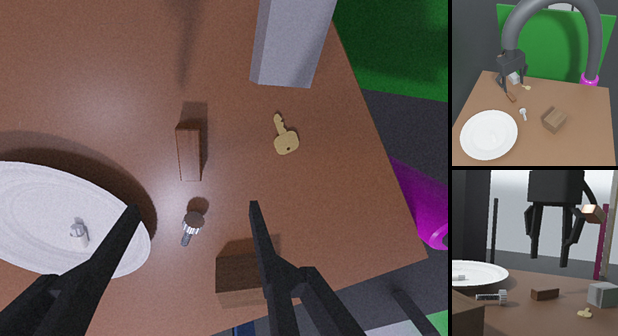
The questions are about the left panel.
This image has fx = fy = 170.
> How far back from the lens is the plate located at 49,218? Give it in centimeters. A rough figure will do. Digits only.
23
> Tell me which of the bolt located at 191,226 and pixel 325,135 sits nearer to the lens.
pixel 325,135
> Tell me which of the plug located at 79,236 and the key located at 284,137 is more distant from the lens.
plug
